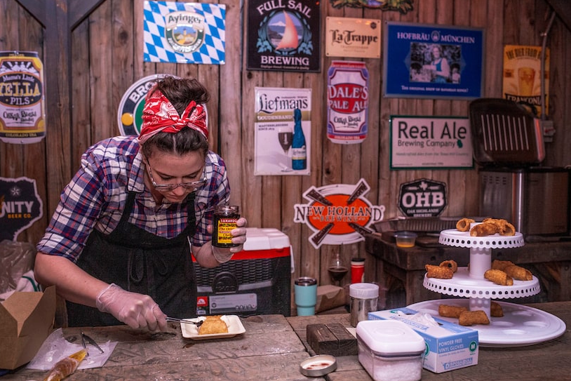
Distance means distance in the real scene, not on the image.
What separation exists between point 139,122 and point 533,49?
3089 millimetres

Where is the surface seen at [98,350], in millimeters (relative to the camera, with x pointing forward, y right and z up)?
(1618, -596, -510)

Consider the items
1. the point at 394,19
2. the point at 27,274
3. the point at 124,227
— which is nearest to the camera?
the point at 124,227

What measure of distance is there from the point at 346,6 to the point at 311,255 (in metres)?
1.84

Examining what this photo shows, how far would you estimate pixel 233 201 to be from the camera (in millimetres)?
3625

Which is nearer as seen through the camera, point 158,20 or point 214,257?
point 214,257

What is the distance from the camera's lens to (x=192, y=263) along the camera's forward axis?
273 cm

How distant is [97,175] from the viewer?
2.01m

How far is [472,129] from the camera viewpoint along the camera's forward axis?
372 cm

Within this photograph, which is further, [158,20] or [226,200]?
[158,20]

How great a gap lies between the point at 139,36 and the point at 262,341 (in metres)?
2.49

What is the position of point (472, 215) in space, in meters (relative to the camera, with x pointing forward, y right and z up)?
(3.99, 1.47, -0.20)

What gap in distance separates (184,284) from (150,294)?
0.19 metres

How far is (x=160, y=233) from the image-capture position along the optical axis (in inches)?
91.3

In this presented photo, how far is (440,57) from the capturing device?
3895 mm

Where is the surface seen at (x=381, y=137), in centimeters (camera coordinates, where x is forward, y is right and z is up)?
(384, 73, 40)

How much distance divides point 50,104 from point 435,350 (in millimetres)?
2922

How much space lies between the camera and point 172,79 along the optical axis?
6.57ft

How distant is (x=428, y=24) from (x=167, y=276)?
2.74 meters

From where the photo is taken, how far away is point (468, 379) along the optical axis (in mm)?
1396

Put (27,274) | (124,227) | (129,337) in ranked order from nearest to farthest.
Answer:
(129,337), (124,227), (27,274)

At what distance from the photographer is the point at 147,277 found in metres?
2.38
